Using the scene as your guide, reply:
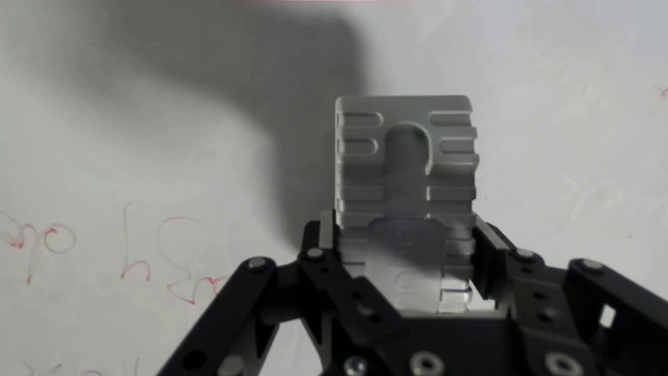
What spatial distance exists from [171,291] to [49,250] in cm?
8.9

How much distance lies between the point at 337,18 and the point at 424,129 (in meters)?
0.152

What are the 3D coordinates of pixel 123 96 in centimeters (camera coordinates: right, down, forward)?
(-14.3, -6.4, 25.0)

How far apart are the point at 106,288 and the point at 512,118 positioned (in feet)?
1.039

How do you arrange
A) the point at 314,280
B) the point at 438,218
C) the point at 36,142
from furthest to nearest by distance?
the point at 36,142 → the point at 438,218 → the point at 314,280

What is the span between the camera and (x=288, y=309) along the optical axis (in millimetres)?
121

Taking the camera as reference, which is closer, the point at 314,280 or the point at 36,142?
the point at 314,280

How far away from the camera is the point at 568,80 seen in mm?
257

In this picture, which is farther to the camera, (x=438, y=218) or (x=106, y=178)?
(x=106, y=178)

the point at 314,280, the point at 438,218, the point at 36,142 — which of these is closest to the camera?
the point at 314,280

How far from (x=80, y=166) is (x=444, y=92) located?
0.263 metres

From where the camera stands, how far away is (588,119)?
0.260 m

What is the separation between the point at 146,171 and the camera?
0.834 ft

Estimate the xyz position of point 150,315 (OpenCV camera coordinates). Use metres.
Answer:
(-0.130, 0.093, 0.259)

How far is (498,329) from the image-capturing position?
0.090 m

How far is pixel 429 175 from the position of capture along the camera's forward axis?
0.140 metres

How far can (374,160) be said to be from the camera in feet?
0.449

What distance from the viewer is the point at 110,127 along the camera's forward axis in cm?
25.1

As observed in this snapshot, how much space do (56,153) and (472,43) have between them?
0.992 feet

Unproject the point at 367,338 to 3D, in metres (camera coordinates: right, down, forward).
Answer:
(0.009, 0.034, 0.079)

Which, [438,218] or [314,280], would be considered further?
[438,218]

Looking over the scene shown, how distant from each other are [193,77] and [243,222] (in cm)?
10.8

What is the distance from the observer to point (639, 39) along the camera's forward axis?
0.257m
